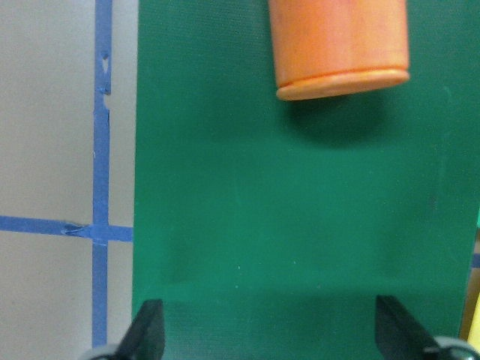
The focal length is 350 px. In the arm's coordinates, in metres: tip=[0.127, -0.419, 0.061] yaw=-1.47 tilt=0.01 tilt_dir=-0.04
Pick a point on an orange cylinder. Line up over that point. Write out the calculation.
Orange cylinder: pixel (337, 46)
Spot straight below the gripper: (267, 305)
Error right in the picture ≈ 0.023 m
Error up in the picture ≈ 0.105 m
Picture right, in the arm's axes = (cos(yaw), sin(yaw)) = (cos(-1.47), sin(-1.47)) = (0.101, -0.995)
Picture up, in the arm's axes = (-sin(yaw), cos(yaw)) = (0.995, 0.101)
Move = error right × picture right + error up × picture up = 0.023 × (0.101, -0.995) + 0.105 × (0.995, 0.101) = (0.107, -0.012) m
Goal = tip + move = (0.127, -0.419) + (0.107, -0.012) = (0.234, -0.431) m
Length of the move = √(0.107² + (-0.012)²) = 0.108 m
Lined up already (within 0.02 m)? 0.108 ≥ 0.02, so no
